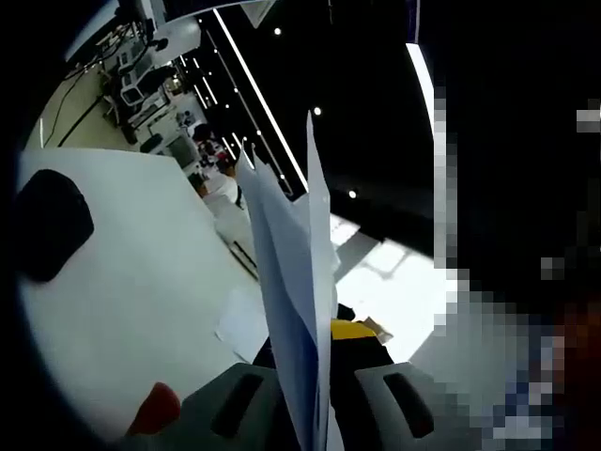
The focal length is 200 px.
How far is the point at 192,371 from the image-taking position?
110 mm

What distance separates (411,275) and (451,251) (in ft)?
2.47

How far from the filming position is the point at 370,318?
5.666ft

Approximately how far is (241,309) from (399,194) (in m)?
2.97

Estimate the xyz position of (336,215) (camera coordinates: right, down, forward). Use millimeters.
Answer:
(463, -283, 4936)

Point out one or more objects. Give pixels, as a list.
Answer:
- white table (142, 282)

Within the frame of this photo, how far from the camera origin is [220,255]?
57.6 centimetres

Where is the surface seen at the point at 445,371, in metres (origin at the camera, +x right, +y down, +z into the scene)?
(1.465, 1.661, 1.457)

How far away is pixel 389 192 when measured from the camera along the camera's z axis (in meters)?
3.03

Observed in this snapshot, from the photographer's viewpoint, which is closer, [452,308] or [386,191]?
[452,308]

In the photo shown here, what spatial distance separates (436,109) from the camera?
1256mm

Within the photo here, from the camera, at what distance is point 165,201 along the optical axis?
35.2 centimetres

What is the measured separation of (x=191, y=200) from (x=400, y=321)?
8.836 ft

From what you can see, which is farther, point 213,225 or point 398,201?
point 398,201

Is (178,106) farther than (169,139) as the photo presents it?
Yes

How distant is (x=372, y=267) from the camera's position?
3271 millimetres

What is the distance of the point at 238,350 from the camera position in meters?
0.22

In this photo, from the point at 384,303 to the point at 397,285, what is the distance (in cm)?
37.2
